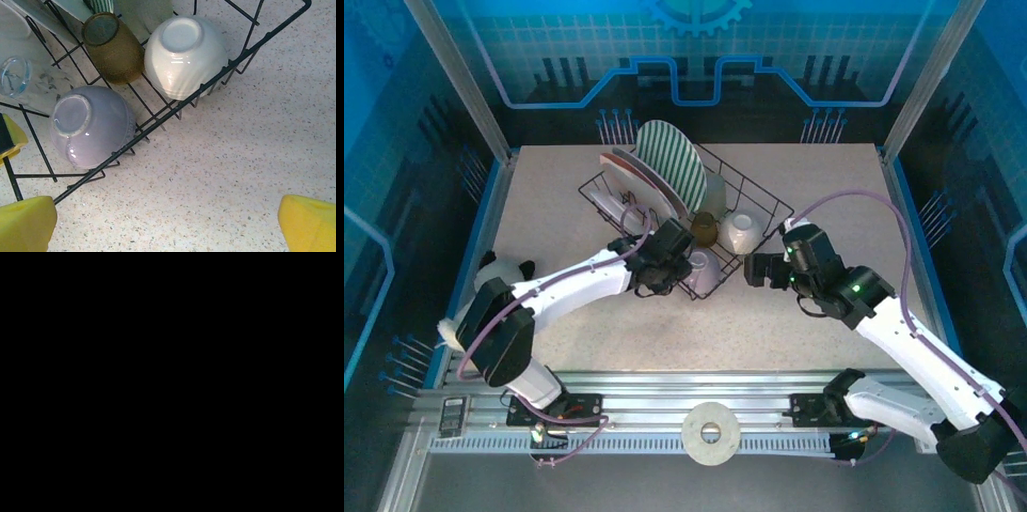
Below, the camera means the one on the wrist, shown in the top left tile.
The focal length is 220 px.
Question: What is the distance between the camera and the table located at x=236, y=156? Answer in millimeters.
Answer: About 292 mm.

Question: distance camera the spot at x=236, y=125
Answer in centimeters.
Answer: The spot at x=236, y=125 sits about 30.4 cm away.

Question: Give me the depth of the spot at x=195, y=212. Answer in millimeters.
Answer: That's 282 mm.

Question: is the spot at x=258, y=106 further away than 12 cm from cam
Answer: yes

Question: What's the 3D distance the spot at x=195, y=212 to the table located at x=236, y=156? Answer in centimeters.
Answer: roughly 8.8 cm

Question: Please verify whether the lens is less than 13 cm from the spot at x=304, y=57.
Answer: no

